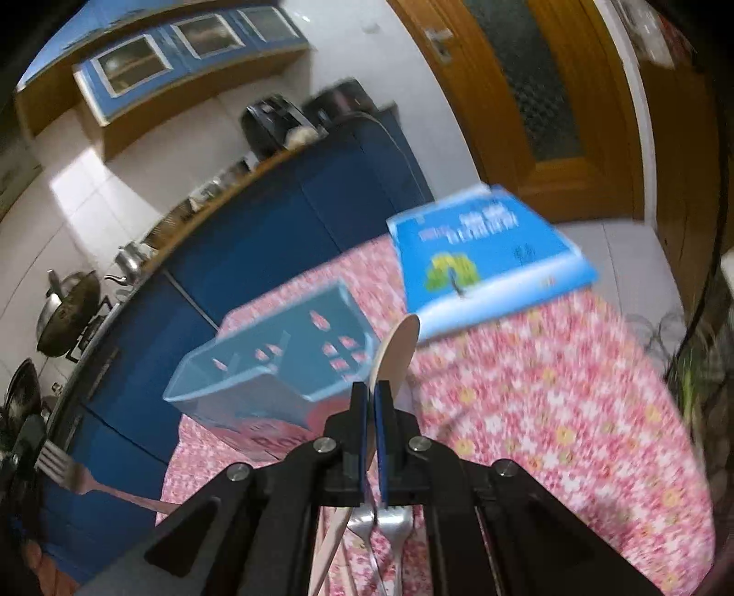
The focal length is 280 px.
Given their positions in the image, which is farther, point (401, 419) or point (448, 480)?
point (401, 419)

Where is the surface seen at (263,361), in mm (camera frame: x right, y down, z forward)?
(-94, 38, 241)

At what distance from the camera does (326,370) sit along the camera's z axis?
9.49 inches

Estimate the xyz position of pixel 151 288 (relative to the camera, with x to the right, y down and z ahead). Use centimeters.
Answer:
(-48.9, -7.0, 49.7)

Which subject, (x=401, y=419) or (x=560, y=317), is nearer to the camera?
(x=401, y=419)

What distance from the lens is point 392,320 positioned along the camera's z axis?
305 mm

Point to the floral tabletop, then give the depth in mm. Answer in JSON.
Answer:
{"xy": [550, 404], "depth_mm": 157}

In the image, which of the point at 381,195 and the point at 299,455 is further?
the point at 381,195

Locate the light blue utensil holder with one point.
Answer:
(280, 362)

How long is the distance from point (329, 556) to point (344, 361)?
16.0 centimetres

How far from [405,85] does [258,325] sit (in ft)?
4.509

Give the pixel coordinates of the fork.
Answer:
[64, 472]

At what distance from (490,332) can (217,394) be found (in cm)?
22.1

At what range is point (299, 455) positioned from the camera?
7.4 centimetres

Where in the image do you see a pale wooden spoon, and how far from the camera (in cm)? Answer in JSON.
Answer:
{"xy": [398, 351], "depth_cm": 15.0}

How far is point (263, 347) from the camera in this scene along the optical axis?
23.0 cm

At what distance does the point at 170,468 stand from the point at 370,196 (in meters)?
1.065

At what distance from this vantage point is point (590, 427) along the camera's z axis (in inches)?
5.11

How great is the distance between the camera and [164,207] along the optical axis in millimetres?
852

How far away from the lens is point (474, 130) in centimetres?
93.5

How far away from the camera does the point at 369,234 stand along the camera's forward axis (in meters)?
1.042
